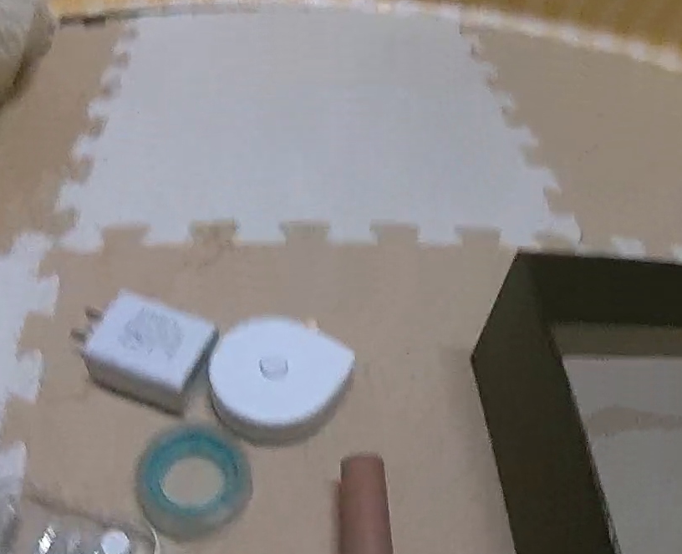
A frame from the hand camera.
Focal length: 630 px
- measured depth of the spot at [496, 8]: 53.8 centimeters
- the spot at [351, 510] z distance from camera: 20.4 centimeters
- camera range to the spot at [405, 74]: 45.5 centimeters
- the spot at [15, 531] distance to camera: 20.1 centimeters
- more distant of the spot at [329, 364] / the spot at [246, 114]: the spot at [246, 114]
- the spot at [537, 517] z distance from camera: 20.3 centimeters
- real distance the spot at [351, 510] to the spot at [329, 364]: 6.5 centimeters
